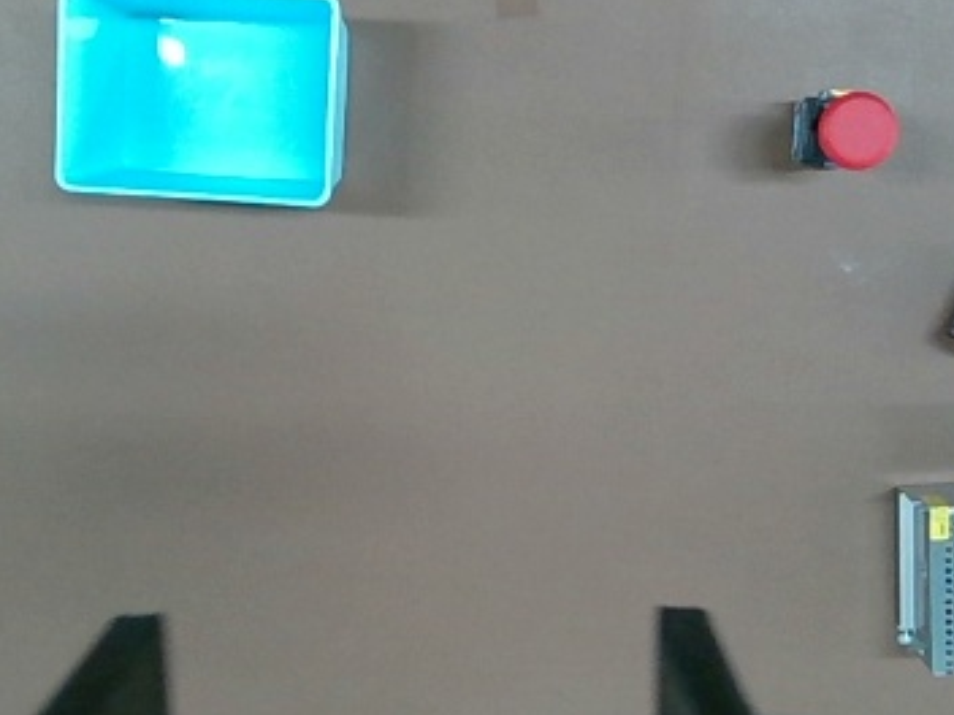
Would you say the red button is less than 30 centimeters from the gripper's fingertips?
1: No
2: Yes
1
